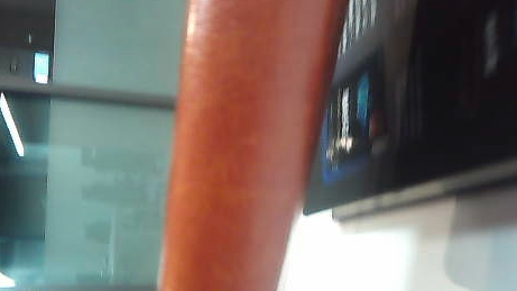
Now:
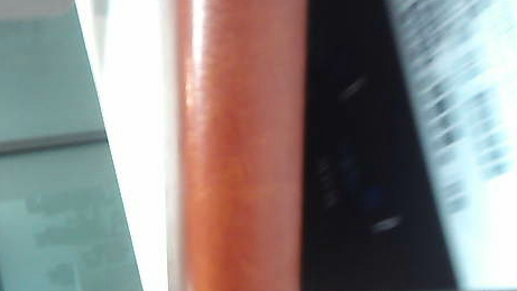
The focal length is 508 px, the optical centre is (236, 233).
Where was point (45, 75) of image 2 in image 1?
[128, 36]
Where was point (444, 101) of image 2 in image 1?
out of view
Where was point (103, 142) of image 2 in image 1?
[172, 110]
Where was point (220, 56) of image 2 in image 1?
moved
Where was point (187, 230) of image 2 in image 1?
moved
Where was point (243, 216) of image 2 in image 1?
moved
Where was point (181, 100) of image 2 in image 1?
moved
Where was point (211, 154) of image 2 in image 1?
moved
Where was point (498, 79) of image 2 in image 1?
out of view
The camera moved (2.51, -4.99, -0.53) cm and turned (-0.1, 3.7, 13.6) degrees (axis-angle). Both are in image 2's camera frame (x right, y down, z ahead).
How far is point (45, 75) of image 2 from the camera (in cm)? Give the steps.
Same point in image 1: (128, 36)
Lens distortion: small
Without the rotation = (128, 36) rotated by (0.1, -3.7, -13.6) degrees = (49, 67)
Shift in y = 67 - 75 = -8 px, too small to triangulate
Depth ≈ 297.8 cm
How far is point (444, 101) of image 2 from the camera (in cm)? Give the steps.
Same point in image 1: out of view, so can't triangulate
Depth ≈ 10.4 cm
